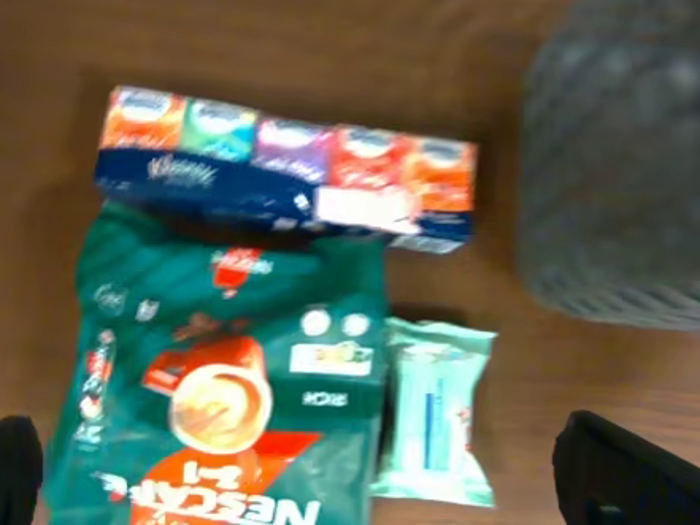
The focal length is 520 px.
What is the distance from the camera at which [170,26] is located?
1.395 ft

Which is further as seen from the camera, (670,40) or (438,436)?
(438,436)

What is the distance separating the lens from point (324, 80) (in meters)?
0.436

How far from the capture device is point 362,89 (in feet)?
1.442

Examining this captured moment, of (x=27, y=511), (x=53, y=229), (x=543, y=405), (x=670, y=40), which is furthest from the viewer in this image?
(x=543, y=405)

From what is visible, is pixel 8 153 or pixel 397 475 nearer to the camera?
pixel 397 475

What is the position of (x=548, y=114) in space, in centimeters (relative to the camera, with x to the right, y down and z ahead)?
(13.7, -10.3, 37.1)

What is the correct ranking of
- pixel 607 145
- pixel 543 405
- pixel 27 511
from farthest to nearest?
1. pixel 543 405
2. pixel 607 145
3. pixel 27 511

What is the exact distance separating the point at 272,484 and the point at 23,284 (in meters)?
0.235

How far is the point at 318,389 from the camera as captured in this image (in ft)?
1.013

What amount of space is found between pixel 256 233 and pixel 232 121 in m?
0.086

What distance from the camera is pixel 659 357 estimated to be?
0.428m

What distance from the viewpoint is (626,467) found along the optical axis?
0.080m

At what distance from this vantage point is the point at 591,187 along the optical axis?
29.7 centimetres

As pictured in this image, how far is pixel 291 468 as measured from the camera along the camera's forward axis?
29.6 cm

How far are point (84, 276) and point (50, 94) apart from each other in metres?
0.195

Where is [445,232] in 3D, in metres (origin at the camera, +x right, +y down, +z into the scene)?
(0.065, -0.021, 0.367)

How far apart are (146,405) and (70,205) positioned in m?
0.187

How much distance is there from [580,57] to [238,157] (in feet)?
0.734

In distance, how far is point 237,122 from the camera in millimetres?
357

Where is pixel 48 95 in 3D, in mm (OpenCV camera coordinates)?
(-244, -135, 395)

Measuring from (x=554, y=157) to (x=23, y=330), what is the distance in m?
0.389

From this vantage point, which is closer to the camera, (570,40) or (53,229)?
(570,40)
